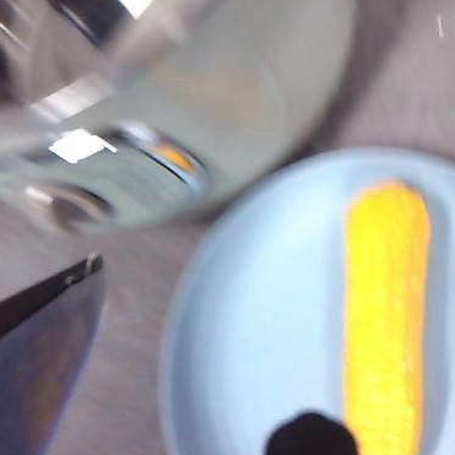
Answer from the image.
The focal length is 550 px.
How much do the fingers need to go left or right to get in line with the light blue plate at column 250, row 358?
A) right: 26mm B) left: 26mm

B

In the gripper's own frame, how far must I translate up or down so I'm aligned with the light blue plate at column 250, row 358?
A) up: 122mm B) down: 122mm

B

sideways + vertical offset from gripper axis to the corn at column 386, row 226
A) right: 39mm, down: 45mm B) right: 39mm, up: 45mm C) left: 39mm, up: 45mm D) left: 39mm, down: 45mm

A

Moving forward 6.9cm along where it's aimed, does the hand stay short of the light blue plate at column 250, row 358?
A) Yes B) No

A

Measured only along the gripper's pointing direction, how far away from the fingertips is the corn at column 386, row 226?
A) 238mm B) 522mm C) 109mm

C

